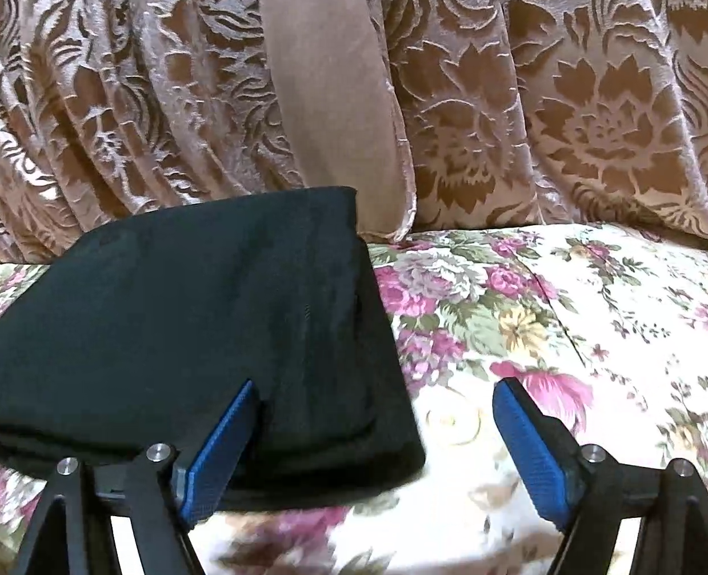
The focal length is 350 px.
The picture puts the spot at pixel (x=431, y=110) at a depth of 30.3 centimeters.
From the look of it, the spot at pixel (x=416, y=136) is 32.5 centimeters from the camera.
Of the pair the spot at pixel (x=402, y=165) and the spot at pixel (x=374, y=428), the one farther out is the spot at pixel (x=402, y=165).
